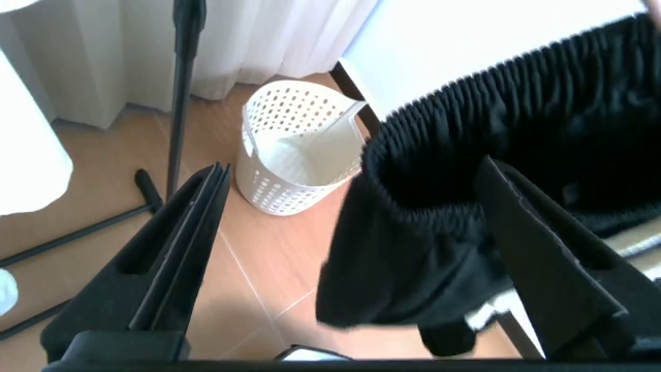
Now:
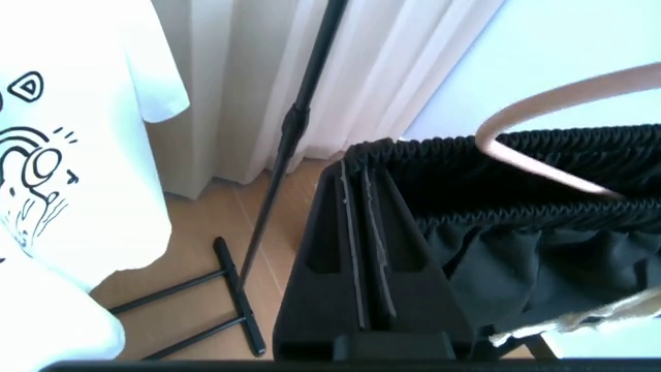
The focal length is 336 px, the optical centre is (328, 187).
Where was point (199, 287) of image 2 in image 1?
[122, 225]
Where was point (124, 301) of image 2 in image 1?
[28, 245]
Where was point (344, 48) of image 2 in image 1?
out of view
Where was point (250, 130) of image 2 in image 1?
[164, 44]
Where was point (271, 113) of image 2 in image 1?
hidden
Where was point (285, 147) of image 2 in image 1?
[183, 45]
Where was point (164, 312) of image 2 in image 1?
[81, 253]
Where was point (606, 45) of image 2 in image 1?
out of view
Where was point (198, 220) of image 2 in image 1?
[114, 152]
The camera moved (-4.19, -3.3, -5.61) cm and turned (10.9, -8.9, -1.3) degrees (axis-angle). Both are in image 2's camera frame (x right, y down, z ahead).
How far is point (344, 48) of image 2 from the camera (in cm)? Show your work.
Match in image 1: out of view, so can't triangulate
Estimated depth ≈ 92.6 cm
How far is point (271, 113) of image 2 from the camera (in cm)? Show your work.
Match in image 1: hidden, so can't triangulate
Estimated depth ≈ 104.2 cm
